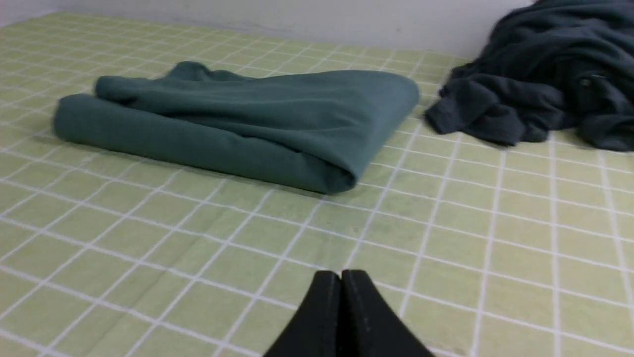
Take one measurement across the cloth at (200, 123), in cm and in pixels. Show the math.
Physical size ~ 34.8 cm
Opposite edges: (54, 116), (390, 134)
Size in pixels = sqrt((390 - 54)**2 + (134 - 116)**2) = 336 px
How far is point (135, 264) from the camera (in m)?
0.322
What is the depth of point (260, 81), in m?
0.527
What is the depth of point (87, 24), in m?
0.895
